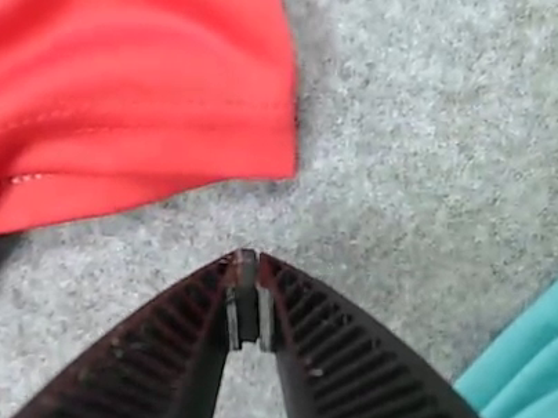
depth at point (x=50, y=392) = 9.0 cm
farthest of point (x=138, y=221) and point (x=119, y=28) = point (x=138, y=221)
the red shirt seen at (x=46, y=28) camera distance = 12.4 cm
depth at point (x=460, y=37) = 14.6 cm
